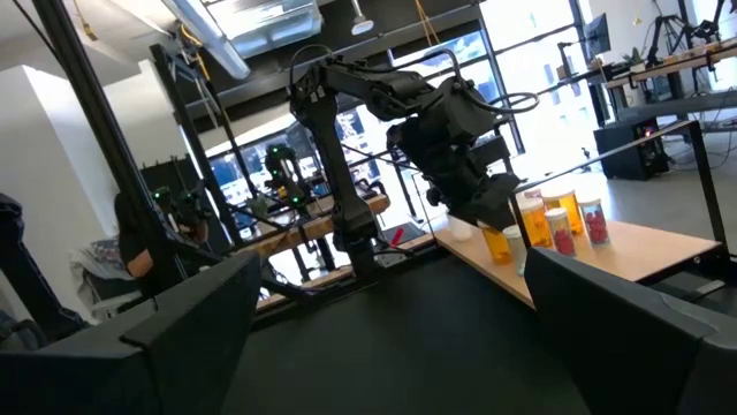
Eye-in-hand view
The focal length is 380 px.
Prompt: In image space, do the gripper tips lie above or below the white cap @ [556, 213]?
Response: below

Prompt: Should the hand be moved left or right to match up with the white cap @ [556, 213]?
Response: right

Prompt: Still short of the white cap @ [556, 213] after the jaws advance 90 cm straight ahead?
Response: no

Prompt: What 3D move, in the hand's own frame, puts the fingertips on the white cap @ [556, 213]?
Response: 23.4 cm right, 12.2 cm down, 35.4 cm forward

